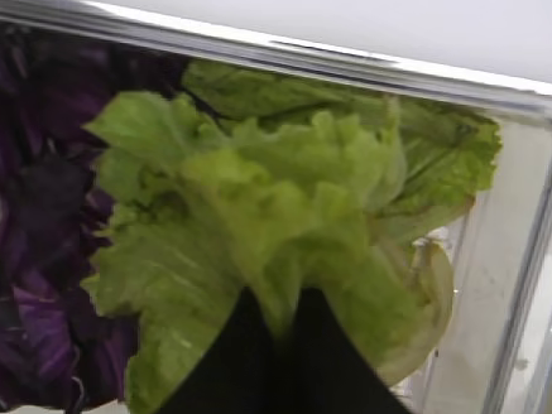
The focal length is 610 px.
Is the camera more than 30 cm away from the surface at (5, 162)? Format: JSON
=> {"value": false}
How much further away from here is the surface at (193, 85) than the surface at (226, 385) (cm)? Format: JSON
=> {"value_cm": 9.0}
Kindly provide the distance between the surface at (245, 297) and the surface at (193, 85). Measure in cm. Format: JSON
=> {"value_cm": 8.2}
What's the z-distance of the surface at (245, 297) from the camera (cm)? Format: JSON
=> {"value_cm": 11.4}
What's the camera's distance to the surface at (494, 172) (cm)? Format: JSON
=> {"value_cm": 18.0}
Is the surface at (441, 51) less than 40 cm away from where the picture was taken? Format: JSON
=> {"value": true}
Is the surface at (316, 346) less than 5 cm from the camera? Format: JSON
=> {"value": false}
